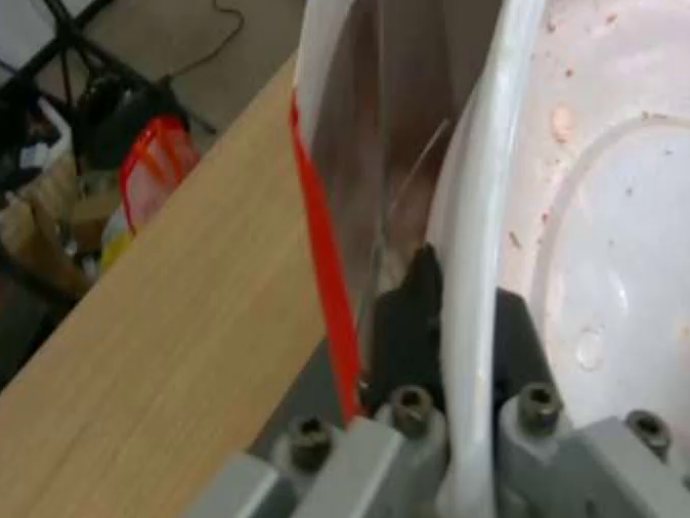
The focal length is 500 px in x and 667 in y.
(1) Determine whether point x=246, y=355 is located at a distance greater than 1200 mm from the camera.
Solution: no
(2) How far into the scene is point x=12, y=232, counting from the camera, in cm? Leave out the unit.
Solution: 142.2
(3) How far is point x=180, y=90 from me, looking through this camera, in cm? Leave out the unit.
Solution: 205.5
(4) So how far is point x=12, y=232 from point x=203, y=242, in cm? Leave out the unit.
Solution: 113.1
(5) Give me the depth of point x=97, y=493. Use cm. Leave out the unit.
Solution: 45.6
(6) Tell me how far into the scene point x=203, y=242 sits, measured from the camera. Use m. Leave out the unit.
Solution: 0.560
